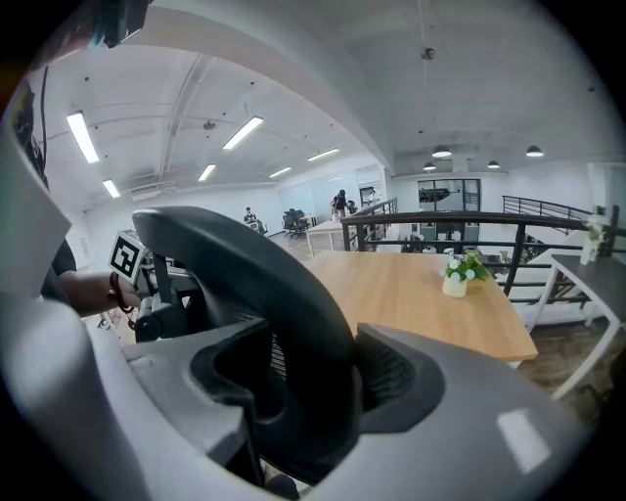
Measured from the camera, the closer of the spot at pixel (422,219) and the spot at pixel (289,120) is the spot at pixel (422,219).
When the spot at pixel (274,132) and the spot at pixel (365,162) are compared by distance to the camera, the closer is the spot at pixel (274,132).
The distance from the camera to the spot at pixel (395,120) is 3.13m.
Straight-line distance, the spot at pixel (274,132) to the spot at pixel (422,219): 4.89m.
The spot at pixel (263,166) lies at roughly 6.22m from the camera.
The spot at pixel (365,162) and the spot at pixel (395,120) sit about 2.06m from each other.
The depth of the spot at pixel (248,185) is 6.16m.
